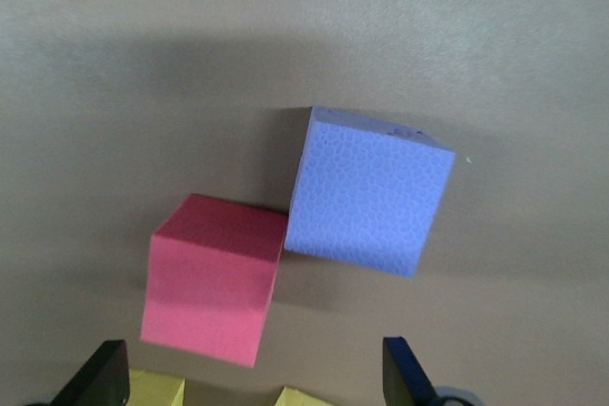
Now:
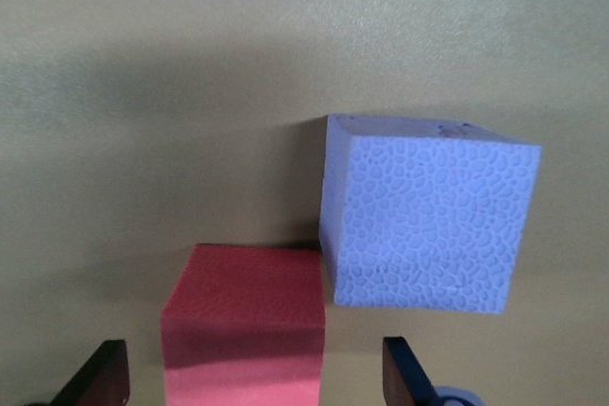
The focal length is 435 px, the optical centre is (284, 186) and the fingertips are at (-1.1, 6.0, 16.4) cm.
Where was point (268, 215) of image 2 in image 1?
[251, 180]
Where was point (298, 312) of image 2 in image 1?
[257, 251]
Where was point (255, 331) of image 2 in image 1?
[221, 259]
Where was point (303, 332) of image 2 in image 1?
[258, 266]
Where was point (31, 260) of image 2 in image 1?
[59, 186]
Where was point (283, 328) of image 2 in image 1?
[243, 260]
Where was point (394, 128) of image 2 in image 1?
[354, 122]
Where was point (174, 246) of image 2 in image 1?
[172, 192]
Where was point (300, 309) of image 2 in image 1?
[260, 250]
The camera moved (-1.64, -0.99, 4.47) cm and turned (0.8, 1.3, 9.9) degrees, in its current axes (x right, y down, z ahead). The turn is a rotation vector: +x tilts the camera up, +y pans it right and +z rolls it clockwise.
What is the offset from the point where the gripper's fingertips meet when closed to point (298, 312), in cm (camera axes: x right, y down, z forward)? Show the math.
Same point in image 1: (257, 251)
Lens distortion: small
Without the rotation = (257, 251) rotated by (-0.8, -1.3, -9.9) degrees = (259, 262)
Shift in y = 262 − 312 = -50 px
Pixels from centre = 262 − 186 = 76 px
Depth = (focal length × move down − pixels from centre × move ahead) / shift = (435 × (-0.99) − 76 × 4.47) / (-50) = (-430.65 − 339.72) / (-50) = -770.37 / (-50) = 15.4 cm
Right of the camera = (x − centre x) × depth / focal length = (298 − 284) × 15.4 / 435 = 0.5 cm
Down from the camera = (y − centre y) × depth / focal length = (312 − 186) × 15.4 / 435 = 4.5 cm
From the fingertips = (right, down, depth) − fingertips = (0.5, 4.5, 15.4) − (-1.1, 6.0, 16.4) = (1.6, -1.5, -1.0) cm
If I closed now, would that point be between the fingertips? maybe
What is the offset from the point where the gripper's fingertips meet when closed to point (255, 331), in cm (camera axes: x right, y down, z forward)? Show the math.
Same point in image 1: (221, 259)
Lens distortion: small
Without the rotation = (221, 259) rotated by (-0.8, -1.3, -9.9) degrees = (225, 276)
Shift in y = 276 − 331 = -55 px
Pixels from centre = 276 − 186 = 90 px
Depth = (focal length × move down − pixels from centre × move ahead) / shift = (435 × (-0.99) − 90 × 4.47) / (-55) = (-430.65 − 402.3) / (-55) = -832.95 / (-55) = 15.1 cm
Right of the camera = (x − centre x) × depth / focal length = (255 − 284) × 15.1 / 435 = -1.0 cm
Down from the camera = (y − centre y) × depth / focal length = (331 − 186) × 15.1 / 435 = 5.0 cm
From the fingertips = (right, down, depth) − fingertips = (-1.0, 5.0, 15.1) − (-1.1, 6.0, 16.4) = (0.1, -1.0, -1.3) cm
If I closed now, would that point be between the fingertips? maybe
